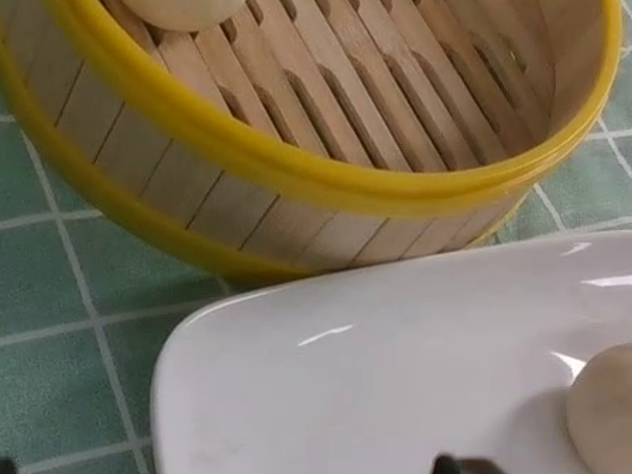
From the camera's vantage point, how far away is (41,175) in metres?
0.413

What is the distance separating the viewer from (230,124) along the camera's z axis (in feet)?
1.213

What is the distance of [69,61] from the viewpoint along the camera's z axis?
1.242ft

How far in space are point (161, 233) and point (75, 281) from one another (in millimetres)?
32

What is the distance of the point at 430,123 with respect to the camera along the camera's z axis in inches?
18.13

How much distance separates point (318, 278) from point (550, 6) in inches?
6.28

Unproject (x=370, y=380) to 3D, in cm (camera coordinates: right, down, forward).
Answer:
(1.7, 4.6, 41.8)

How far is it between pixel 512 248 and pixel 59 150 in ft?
0.532

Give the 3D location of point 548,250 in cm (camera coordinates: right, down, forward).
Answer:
(8.1, 0.5, 46.4)

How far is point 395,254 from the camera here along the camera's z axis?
1.392 ft

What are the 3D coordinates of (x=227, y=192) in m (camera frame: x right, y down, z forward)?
(-0.027, -0.014, 0.386)

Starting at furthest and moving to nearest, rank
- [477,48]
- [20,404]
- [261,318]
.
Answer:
[477,48]
[261,318]
[20,404]

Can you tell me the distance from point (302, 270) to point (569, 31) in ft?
0.481

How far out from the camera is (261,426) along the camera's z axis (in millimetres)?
391

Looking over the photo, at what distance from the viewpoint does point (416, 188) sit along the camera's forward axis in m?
0.391

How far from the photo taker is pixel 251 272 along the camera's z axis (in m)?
0.419

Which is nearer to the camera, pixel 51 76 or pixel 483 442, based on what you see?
pixel 51 76

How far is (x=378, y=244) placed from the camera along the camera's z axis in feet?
1.355

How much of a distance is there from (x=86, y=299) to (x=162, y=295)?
26 mm

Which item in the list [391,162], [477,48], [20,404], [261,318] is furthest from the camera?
[477,48]

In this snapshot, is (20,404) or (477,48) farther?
(477,48)

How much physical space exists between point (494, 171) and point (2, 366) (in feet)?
0.536

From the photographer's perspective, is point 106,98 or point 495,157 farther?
point 495,157
